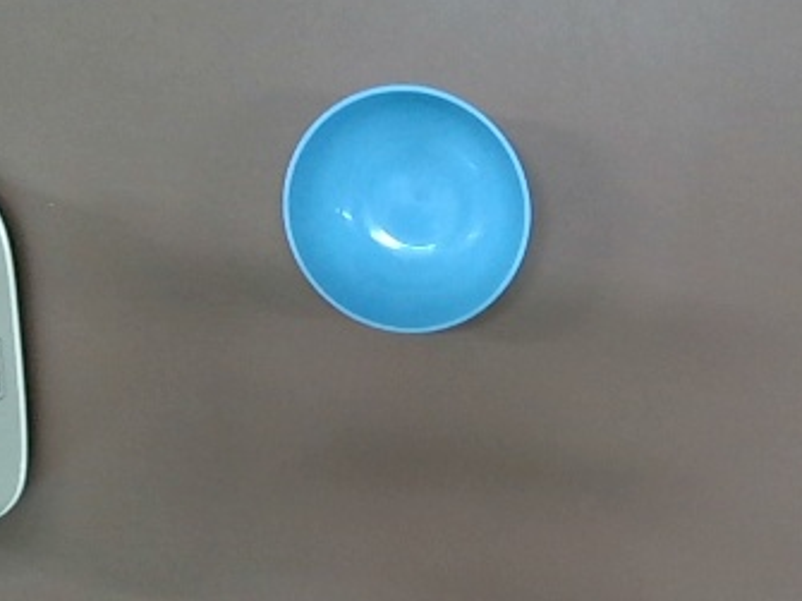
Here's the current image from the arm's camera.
[INFO] true width of the blue bowl @ 405,185: 5 inches
